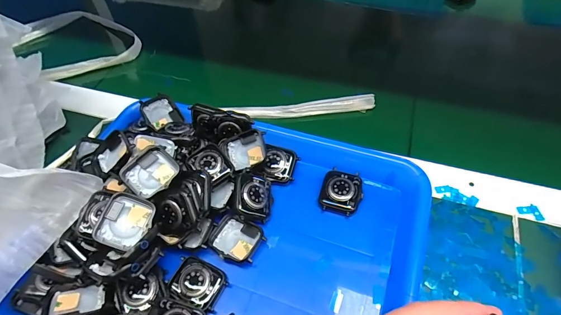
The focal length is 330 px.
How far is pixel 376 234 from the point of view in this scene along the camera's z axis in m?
0.301

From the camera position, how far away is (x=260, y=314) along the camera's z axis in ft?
0.877

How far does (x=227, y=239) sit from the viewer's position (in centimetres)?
30.1

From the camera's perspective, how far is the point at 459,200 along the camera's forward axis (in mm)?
316

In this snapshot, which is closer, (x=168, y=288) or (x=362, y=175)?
(x=168, y=288)

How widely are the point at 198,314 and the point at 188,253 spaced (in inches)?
2.10

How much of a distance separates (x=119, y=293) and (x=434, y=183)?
11.87 inches

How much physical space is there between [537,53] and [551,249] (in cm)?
122.1

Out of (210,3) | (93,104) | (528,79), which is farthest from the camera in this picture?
(528,79)

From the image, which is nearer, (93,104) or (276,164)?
(276,164)

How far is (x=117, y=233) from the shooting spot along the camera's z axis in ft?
0.865

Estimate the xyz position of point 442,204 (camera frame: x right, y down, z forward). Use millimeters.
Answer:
(155, 44, 314)

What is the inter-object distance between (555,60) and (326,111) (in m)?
1.201

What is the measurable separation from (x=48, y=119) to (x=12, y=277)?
179mm

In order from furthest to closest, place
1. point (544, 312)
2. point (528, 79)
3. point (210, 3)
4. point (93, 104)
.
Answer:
point (528, 79)
point (210, 3)
point (93, 104)
point (544, 312)

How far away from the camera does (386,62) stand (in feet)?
3.516

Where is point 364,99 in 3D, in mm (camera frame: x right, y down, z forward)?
(100, -70, 395)

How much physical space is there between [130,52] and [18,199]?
9.72 inches

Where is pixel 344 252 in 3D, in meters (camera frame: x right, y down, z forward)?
(0.057, 0.084, 0.293)

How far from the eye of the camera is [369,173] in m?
0.326

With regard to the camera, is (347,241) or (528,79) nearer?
(347,241)

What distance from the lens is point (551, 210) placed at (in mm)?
306

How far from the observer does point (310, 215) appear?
12.40 inches
